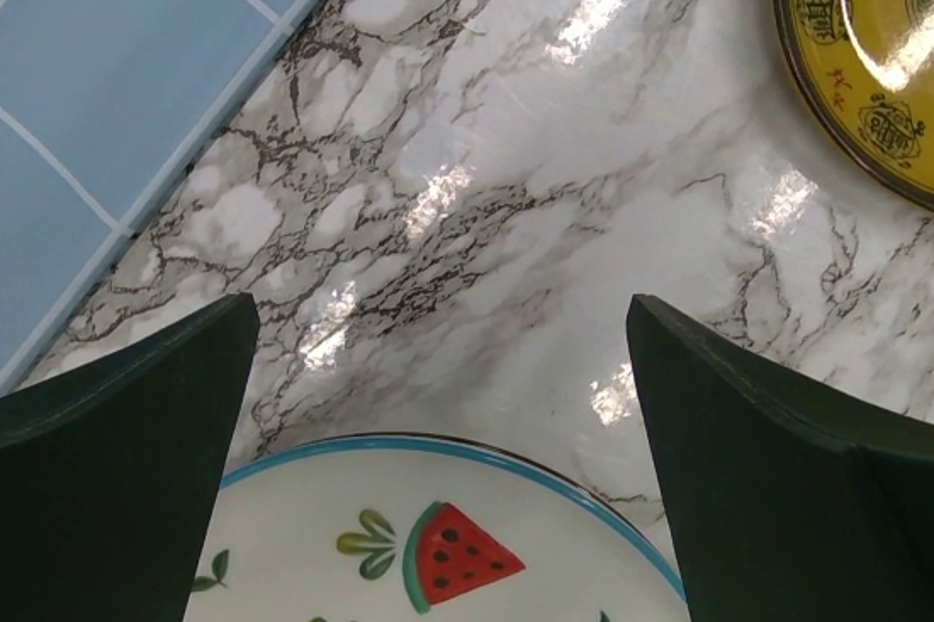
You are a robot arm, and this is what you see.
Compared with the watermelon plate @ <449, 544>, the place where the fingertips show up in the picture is higher.
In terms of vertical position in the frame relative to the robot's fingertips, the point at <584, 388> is further down.
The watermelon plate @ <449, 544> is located 9 centimetres from the end effector's fingertips.
